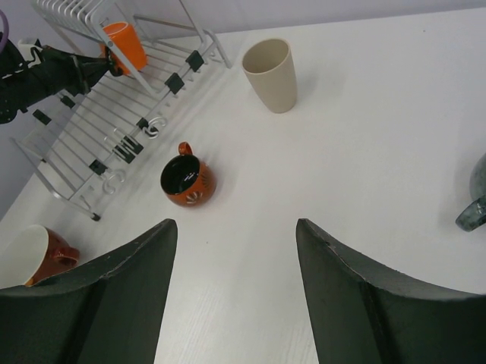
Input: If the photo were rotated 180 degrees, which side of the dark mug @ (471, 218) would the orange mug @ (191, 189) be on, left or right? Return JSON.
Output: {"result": "right"}
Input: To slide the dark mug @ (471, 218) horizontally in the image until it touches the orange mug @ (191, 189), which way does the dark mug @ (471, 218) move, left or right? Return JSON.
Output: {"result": "left"}
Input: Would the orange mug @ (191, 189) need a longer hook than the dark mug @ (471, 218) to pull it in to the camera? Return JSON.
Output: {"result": "yes"}
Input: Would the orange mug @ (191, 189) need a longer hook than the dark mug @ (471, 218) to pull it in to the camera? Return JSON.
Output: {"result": "yes"}
